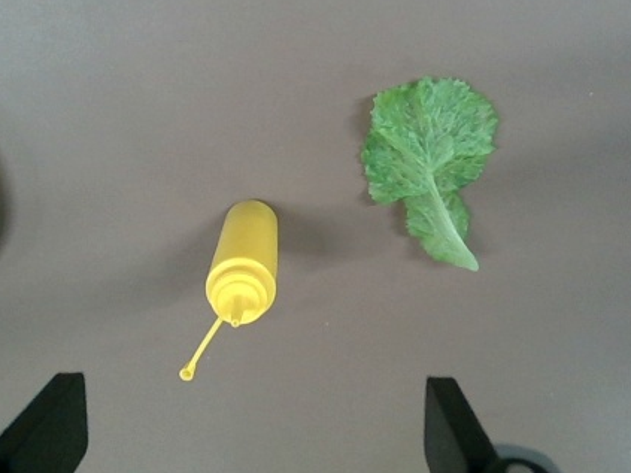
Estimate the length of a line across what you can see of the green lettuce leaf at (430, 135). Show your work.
True span ≈ 13.7 cm
Edges: (416, 236), (438, 79)
Span in the image = sqrt((438 - 416)^2 + (236 - 79)^2) = 159 px
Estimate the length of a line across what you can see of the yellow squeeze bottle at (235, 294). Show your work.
True span ≈ 4.6 cm
Edges: (206, 286), (271, 304)
Span in the image = sqrt((271 - 206)^2 + (304 - 286)^2) = 67 px
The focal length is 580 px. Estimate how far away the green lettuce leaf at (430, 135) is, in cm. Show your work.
Distance from the camera = focal length * true span / span in the image = 580 * 13.7 / 159 = 50.0 cm
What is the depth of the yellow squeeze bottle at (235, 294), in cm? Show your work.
Distance from the camera = focal length * true span / span in the image = 580 * 4.6 / 67 = 39.8 cm
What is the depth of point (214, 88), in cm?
49.1
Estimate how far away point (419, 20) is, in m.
0.477
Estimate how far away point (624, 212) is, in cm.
52.6
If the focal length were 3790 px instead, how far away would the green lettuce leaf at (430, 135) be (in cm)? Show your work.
Distance from the camera = focal length * true span / span in the image = 3790 * 13.7 / 159 = 326.6 cm
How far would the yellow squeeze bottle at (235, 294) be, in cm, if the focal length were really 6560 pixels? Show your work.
Distance from the camera = focal length * true span / span in the image = 6560 * 4.6 / 67 = 450.4 cm
